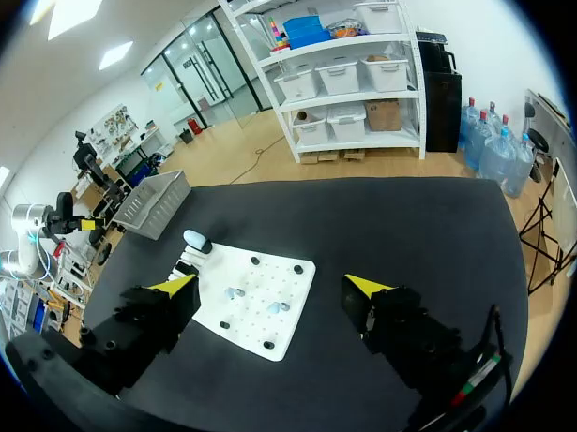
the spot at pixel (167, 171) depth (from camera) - 315.6 cm.
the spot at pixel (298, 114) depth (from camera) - 138.6 cm.
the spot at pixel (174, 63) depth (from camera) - 271.1 cm.
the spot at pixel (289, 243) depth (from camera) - 34.0 cm.
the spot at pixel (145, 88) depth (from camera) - 305.4 cm.
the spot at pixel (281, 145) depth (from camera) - 216.0 cm.
